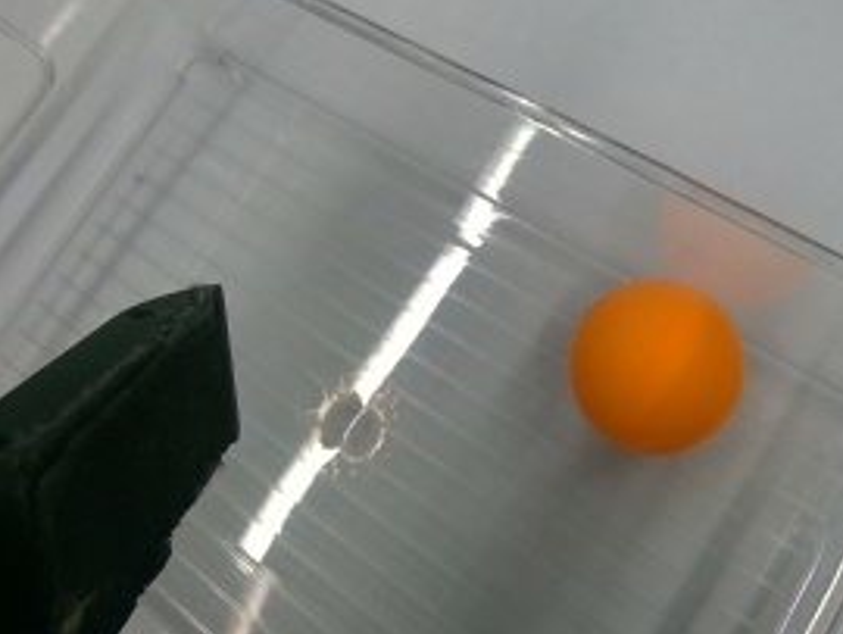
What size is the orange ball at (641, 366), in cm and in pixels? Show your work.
Actual size ≈ 4.0 cm
Endpoints: (572, 366), (744, 366)
Apparent size = 744 - 572 = 172 px
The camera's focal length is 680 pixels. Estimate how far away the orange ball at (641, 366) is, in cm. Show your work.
Depth = focal length × actual size / apparent size = 680 × 4.0 / 172 = 15.8 cm
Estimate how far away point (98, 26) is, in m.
0.25
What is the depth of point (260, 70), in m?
0.23
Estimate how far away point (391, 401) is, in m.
0.20
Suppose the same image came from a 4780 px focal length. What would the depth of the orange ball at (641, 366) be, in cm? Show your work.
Depth = focal length × actual size / apparent size = 4780 × 4.0 / 172 = 111.2 cm
